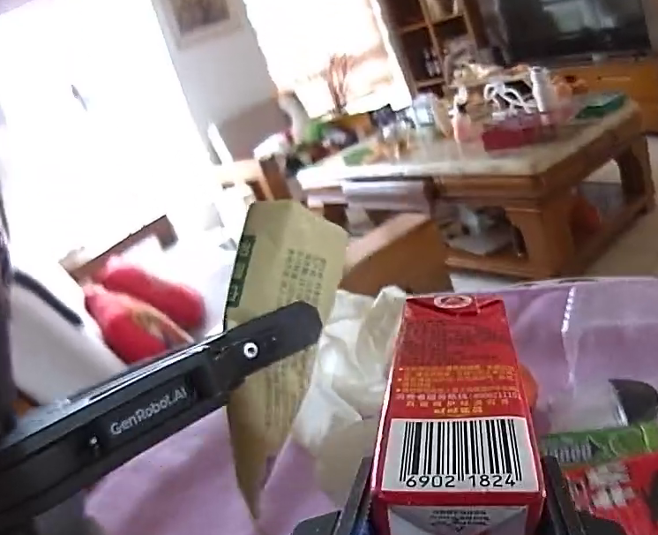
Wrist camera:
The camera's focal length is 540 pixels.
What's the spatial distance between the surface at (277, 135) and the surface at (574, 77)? 1.91m
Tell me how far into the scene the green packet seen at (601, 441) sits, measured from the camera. 0.20m
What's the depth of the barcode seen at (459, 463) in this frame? 0.10m
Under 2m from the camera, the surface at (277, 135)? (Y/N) N
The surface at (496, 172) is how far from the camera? 1.66m
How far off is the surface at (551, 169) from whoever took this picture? 1.58m
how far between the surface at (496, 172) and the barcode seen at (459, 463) 1.67m
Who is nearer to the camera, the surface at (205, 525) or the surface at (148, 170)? the surface at (205, 525)
